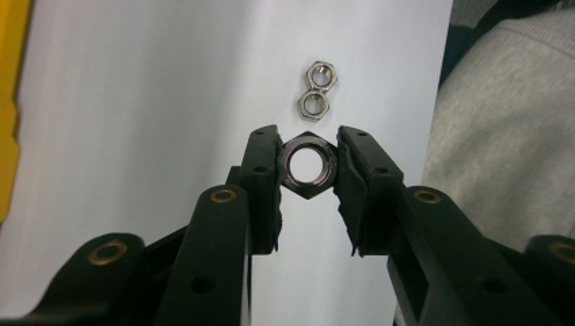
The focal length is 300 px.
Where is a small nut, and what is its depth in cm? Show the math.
Position in the image: (313, 98)
Opposite edges: (313, 90), (313, 120)
Size in the image = 120 - 90 = 30 px
Real size: about 2.2 cm
Distance = focal length * real size / size in the image = 300 * 2.2 / 30 = 22.0 cm
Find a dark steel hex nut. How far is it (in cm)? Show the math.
Position in the image: (308, 140)
Opposite edges: (294, 192), (321, 139)
Size in the image = sqrt((321 - 294)^2 + (192 - 139)^2) = 59 px
Real size: about 2.2 cm
Distance = focal length * real size / size in the image = 300 * 2.2 / 59 = 11.2 cm
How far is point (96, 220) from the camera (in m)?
0.215
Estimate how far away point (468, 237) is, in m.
0.062
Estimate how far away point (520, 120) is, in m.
0.250
